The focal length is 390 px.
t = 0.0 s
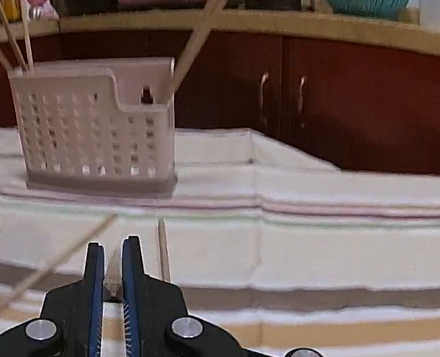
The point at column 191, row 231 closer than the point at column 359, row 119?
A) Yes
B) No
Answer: A) Yes
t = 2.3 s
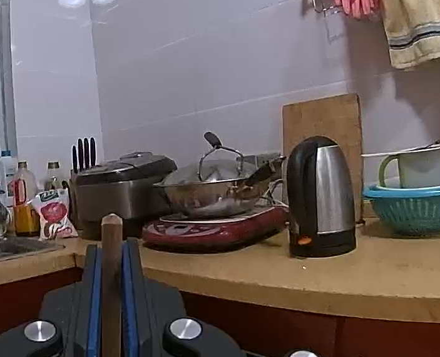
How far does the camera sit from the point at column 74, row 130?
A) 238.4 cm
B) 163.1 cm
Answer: B) 163.1 cm
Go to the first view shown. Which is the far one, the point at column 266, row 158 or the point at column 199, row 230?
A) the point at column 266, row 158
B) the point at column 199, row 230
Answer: A) the point at column 266, row 158
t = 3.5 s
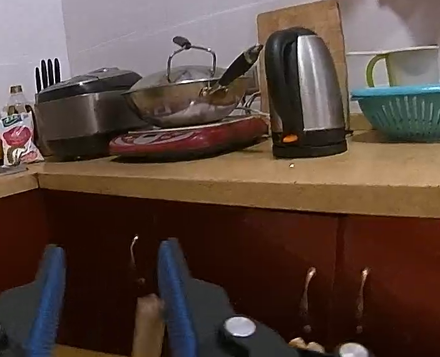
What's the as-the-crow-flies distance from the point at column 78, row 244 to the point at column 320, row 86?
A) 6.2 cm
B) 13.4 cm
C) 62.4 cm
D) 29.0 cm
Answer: C) 62.4 cm
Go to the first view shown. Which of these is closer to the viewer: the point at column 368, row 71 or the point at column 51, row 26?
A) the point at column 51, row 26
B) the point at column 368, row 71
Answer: B) the point at column 368, row 71
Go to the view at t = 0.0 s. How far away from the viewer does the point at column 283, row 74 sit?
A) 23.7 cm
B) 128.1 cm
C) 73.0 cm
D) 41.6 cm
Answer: C) 73.0 cm
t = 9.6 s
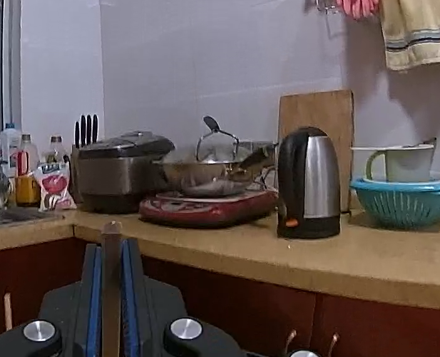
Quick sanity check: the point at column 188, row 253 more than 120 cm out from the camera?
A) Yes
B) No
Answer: B) No
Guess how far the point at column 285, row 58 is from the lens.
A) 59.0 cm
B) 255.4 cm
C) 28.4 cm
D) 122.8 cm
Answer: D) 122.8 cm
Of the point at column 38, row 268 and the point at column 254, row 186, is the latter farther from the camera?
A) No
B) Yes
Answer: B) Yes
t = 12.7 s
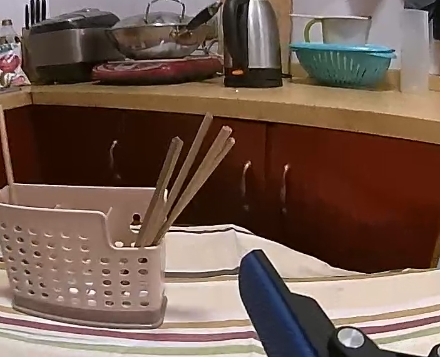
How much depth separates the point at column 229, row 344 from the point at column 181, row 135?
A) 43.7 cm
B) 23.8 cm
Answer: A) 43.7 cm
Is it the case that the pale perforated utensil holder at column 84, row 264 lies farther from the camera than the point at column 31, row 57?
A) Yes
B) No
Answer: B) No
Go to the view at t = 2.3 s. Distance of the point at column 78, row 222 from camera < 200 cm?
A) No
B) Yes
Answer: B) Yes
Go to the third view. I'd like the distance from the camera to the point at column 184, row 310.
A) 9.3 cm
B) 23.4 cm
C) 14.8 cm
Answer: A) 9.3 cm
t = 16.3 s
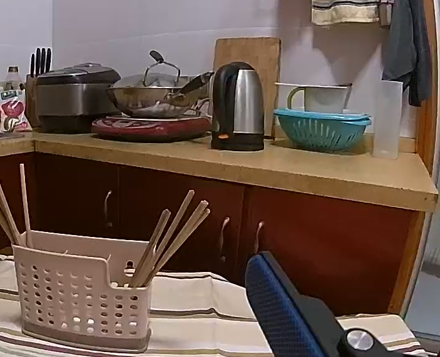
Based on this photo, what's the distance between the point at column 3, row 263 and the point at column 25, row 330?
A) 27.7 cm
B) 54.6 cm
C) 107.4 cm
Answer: A) 27.7 cm
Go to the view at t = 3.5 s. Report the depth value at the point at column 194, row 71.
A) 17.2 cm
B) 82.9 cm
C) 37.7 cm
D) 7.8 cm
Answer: B) 82.9 cm
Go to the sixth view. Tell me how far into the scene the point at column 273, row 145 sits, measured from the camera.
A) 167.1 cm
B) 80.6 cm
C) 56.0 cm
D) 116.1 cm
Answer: D) 116.1 cm
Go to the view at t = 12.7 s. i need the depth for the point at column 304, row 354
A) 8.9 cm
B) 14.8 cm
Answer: A) 8.9 cm
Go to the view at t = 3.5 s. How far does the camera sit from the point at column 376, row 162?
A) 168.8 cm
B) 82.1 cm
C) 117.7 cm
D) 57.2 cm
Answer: D) 57.2 cm
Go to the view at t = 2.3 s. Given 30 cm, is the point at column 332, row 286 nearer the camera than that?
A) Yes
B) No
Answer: B) No
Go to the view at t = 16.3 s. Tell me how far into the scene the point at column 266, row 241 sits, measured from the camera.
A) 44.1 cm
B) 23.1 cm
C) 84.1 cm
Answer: C) 84.1 cm
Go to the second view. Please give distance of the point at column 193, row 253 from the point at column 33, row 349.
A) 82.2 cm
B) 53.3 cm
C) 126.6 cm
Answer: A) 82.2 cm
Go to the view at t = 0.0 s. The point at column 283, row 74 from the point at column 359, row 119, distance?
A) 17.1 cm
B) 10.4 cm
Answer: A) 17.1 cm
